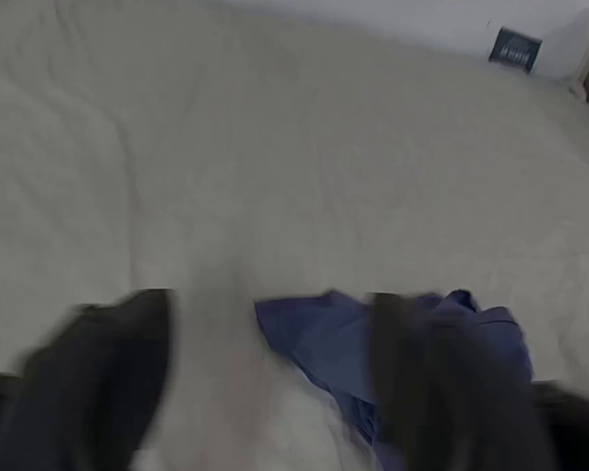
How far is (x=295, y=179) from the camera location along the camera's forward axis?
18.75 inches

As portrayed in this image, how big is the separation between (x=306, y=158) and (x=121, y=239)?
263 millimetres

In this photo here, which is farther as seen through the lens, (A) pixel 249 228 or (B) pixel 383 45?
(B) pixel 383 45

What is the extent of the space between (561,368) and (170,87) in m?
0.66

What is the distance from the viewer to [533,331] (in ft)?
1.31

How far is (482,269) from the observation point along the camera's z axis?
0.45 meters

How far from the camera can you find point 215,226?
1.317 ft

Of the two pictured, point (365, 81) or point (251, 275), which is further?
point (365, 81)

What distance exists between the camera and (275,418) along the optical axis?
0.976 ft

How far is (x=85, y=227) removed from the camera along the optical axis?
13.98 inches

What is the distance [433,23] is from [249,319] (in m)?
1.07

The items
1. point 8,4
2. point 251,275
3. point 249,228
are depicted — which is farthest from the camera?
point 8,4

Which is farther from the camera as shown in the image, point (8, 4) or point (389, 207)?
point (8, 4)

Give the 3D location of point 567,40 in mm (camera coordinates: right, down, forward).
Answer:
(966, -594, 990)

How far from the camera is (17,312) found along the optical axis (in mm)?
283

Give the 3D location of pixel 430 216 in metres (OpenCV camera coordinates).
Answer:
(0.179, -0.019, 0.489)

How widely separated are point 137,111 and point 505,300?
54.3cm

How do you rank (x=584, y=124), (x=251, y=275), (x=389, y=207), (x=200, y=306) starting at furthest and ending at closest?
(x=584, y=124)
(x=389, y=207)
(x=251, y=275)
(x=200, y=306)

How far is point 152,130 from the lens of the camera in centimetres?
47.3

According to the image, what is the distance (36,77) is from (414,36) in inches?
40.91

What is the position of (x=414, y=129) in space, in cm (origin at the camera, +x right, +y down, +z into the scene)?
(20.9, -17.5, 62.4)

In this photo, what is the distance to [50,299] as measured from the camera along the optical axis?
0.30m

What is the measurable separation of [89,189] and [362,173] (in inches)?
13.67
